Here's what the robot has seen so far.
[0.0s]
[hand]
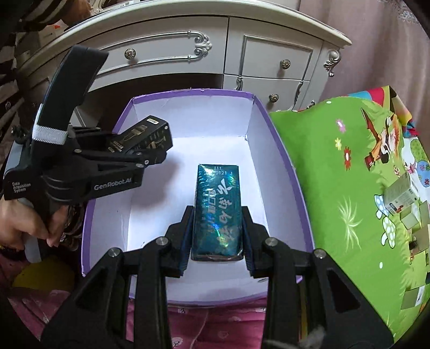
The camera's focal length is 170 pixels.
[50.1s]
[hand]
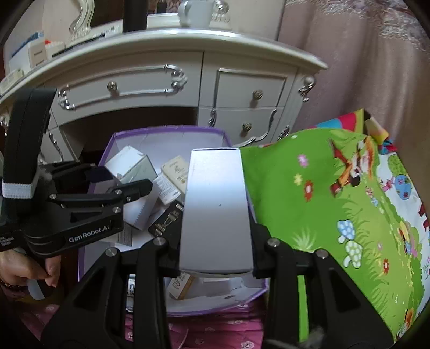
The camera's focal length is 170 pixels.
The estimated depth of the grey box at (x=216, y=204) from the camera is 9.0 cm.
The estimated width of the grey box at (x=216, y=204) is 3.5 cm.
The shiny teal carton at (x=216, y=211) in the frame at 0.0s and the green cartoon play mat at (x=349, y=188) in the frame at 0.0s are 20.0 cm apart.
